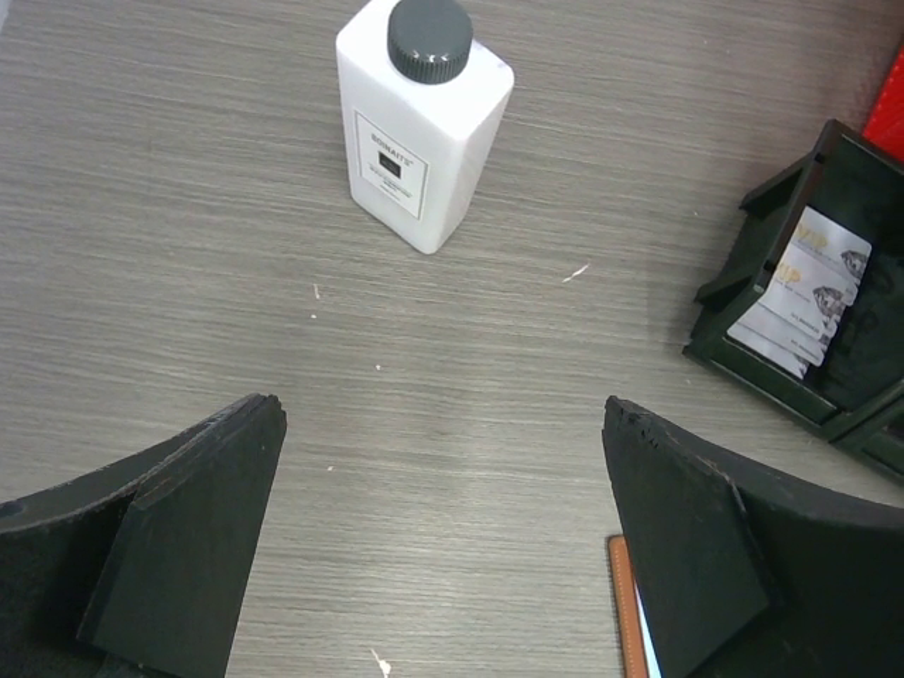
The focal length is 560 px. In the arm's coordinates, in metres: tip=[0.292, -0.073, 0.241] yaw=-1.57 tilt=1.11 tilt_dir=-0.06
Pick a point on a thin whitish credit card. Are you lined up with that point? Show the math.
Thin whitish credit card: pixel (805, 293)
Spot straight below the gripper: (399, 447)
Gap right in the image: about 0.301 m
Gap up in the image: about 0.114 m
Image right, in the arm's axes = (cos(yaw), sin(yaw)) = (cos(-1.57), sin(-1.57)) = (0.001, -1.000)
Image up, in the arm's axes = (-sin(yaw), cos(yaw)) = (1.000, 0.001)
Move = gap right * image right + gap up * image up = 0.301 * (0.001, -1.000) + 0.114 * (1.000, 0.001) = (0.114, -0.301) m
Goal = tip + move = (0.292, -0.073) + (0.114, -0.301) = (0.406, -0.374) m
Length of the move = sqrt(0.114^2 + (-0.301)^2) = 0.322 m
Lined up (within 0.02 m)? 0.322 >= 0.02, so no
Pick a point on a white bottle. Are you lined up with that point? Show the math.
White bottle: pixel (425, 92)
Spot straight below the gripper: (399, 447)
Gap right in the image: about 0.000 m
Gap up in the image: about 0.142 m
Image right, in the arm's axes = (cos(yaw), sin(yaw)) = (cos(-1.57), sin(-1.57)) = (0.001, -1.000)
Image up, in the arm's axes = (-sin(yaw), cos(yaw)) = (1.000, 0.001)
Move = gap right * image right + gap up * image up = 0.000 * (0.001, -1.000) + 0.142 * (1.000, 0.001) = (0.142, 0.000) m
Goal = tip + move = (0.292, -0.073) + (0.142, 0.000) = (0.434, -0.073) m
Length of the move = sqrt(0.142^2 + 0.000^2) = 0.142 m
Lined up (within 0.02 m)? 0.142 >= 0.02, so no
